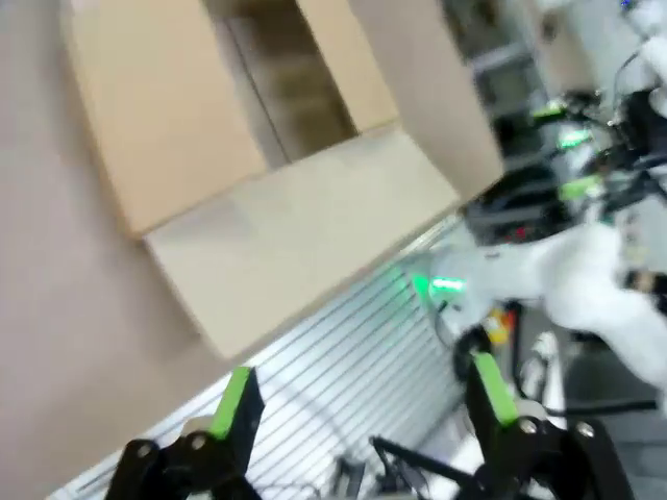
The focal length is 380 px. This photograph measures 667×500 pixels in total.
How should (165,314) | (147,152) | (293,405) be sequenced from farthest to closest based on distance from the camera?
(293,405)
(165,314)
(147,152)

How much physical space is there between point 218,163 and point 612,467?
32.3 cm

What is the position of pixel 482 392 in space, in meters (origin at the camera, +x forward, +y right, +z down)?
(0.112, 0.051, 0.044)

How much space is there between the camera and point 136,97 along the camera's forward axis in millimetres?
277

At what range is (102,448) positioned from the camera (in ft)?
1.132

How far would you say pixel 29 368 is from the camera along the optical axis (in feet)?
0.990

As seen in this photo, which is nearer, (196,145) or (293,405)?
(196,145)

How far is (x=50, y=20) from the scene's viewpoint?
12.53 inches

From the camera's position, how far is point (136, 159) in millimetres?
281

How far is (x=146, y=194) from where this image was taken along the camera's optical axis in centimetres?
28.7

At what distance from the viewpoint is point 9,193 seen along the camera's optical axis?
29.9 cm

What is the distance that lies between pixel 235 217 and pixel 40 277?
226 millimetres

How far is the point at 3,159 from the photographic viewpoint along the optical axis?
0.960 ft

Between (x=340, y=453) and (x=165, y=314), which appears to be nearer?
(x=165, y=314)

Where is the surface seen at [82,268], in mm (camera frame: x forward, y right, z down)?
(356, -265, 11)

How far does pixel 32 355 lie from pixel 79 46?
12.28 inches

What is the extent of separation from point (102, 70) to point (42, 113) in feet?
0.482
